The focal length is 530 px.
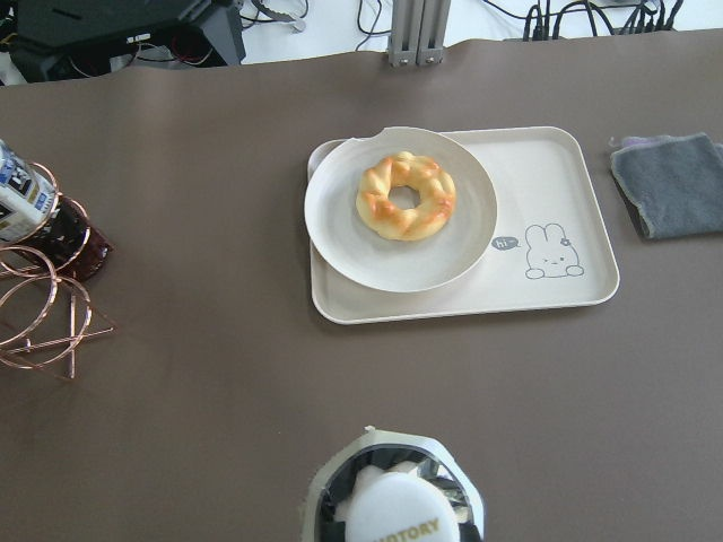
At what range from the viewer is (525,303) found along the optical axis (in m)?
0.519

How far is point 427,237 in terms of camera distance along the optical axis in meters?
0.540

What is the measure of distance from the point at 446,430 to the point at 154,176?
41.4cm

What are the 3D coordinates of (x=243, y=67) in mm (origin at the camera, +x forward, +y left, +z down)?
(659, 149, -260)

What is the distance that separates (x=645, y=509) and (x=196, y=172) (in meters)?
0.548

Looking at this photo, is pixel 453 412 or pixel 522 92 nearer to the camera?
pixel 453 412

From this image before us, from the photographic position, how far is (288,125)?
619mm

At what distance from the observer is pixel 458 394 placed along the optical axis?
0.481m

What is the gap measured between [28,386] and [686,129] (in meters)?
0.755

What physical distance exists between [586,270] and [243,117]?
42.1 centimetres

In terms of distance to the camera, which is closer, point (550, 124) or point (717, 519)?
point (717, 519)

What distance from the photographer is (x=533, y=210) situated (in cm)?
56.6

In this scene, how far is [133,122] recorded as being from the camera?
0.622 m

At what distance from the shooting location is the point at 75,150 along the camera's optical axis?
1.982 ft

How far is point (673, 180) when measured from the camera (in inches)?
22.64

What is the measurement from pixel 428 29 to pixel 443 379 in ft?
1.324

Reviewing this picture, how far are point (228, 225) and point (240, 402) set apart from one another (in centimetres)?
19.0

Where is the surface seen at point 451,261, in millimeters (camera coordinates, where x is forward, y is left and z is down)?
(532, -90, -13)

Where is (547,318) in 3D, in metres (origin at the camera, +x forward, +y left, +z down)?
(0.514, -0.181, 0.044)

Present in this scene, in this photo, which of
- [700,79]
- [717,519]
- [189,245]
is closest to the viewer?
[717,519]

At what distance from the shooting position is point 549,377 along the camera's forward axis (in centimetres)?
48.8

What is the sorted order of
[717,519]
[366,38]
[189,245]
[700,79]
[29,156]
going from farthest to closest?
[366,38], [700,79], [29,156], [189,245], [717,519]

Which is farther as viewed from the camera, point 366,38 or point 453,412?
point 366,38
